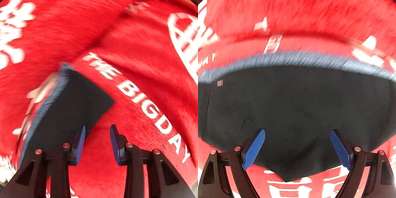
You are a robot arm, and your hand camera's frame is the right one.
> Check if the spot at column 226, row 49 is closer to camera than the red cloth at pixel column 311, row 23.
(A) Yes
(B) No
(B)
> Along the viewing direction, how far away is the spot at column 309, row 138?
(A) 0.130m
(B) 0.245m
(A)
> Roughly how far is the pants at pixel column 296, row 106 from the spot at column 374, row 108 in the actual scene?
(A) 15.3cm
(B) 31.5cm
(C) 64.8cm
(A)
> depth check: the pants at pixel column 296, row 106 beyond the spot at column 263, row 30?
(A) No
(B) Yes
(A)
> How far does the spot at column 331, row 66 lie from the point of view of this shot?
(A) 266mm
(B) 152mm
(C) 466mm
(B)
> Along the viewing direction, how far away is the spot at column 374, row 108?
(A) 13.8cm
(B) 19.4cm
(A)
